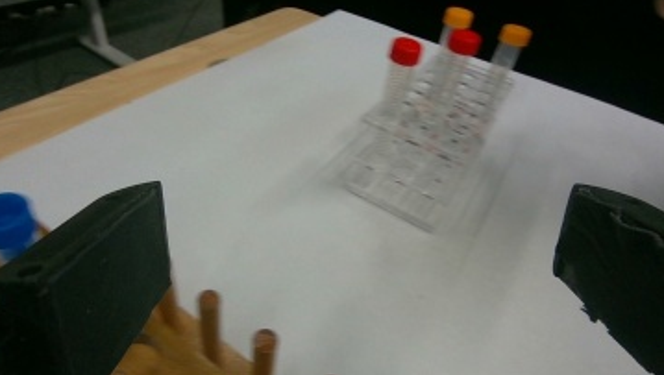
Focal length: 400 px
How far away does the spot at column 104, row 355 sit from the point where this was shot (inches)?
2.6 inches.

How far away does the spot at column 91, row 159 sit from the point where this was shot (inches)?
12.6 inches.

How far away does the spot at column 147, row 19 sit from the point where this was shot (inches)?
78.2 inches.

How far away does the spot at column 13, row 218 sit from the point where this was shot (inches)?
4.9 inches.

